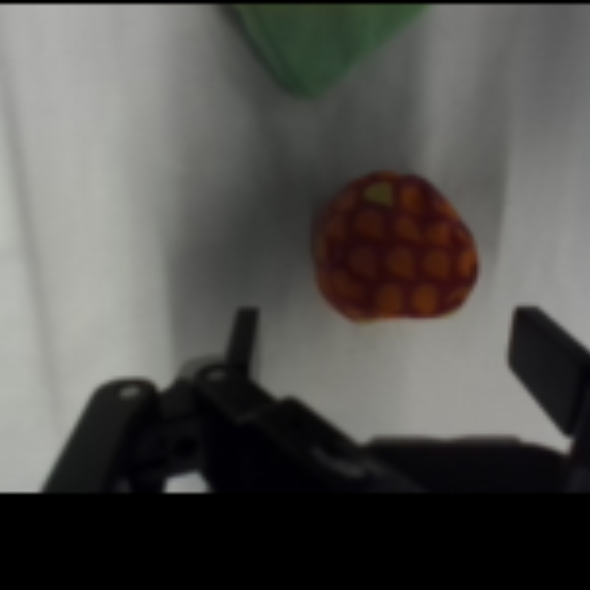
(1) Determine whether pixel (456, 161) or pixel (1, 382) is closer to the camera. Return JSON.
Solution: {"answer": "pixel (456, 161)"}
(2) what is distance of pixel (36, 32) to the camera
Use millimetres. Return JSON.
Solution: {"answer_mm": 181}
(3) Distance of pixel (44, 250) from the lens? Use millimetres. Return JSON.
Solution: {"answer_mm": 214}
(4) Tell me how far it is between pixel (242, 223) and pixel (320, 300). Use millimetres. Return JSON.
Solution: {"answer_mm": 53}
(5) Find the distance between pixel (320, 300) and the camera. Use millimetres. Return JSON.
Solution: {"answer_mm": 228}
